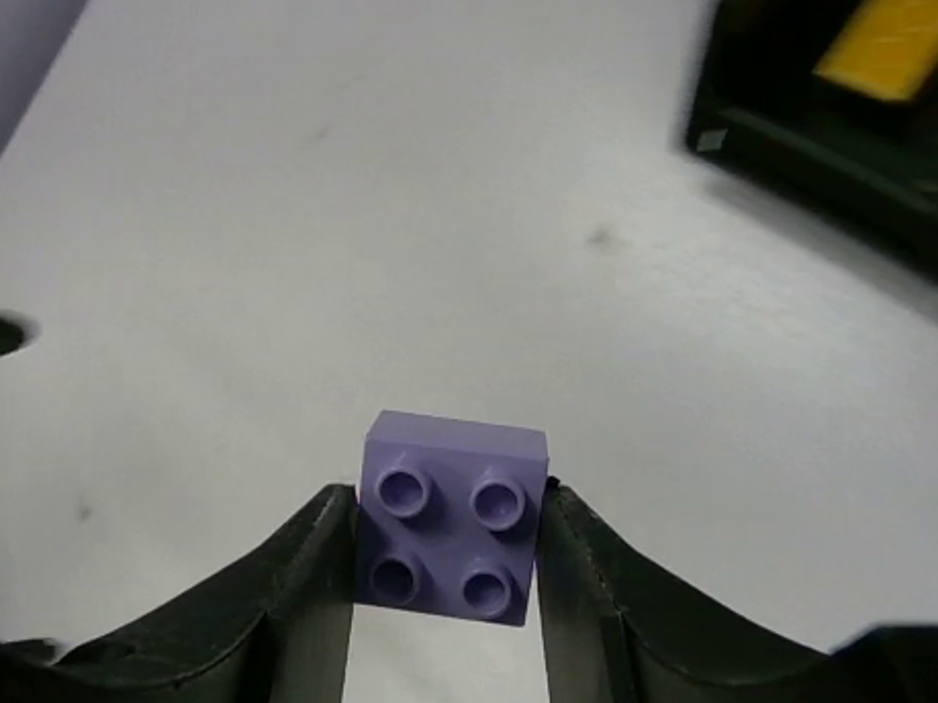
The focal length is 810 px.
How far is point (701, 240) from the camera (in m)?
0.351
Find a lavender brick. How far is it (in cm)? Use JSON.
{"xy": [452, 542], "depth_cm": 13.5}
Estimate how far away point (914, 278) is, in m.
0.309
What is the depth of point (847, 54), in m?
0.300
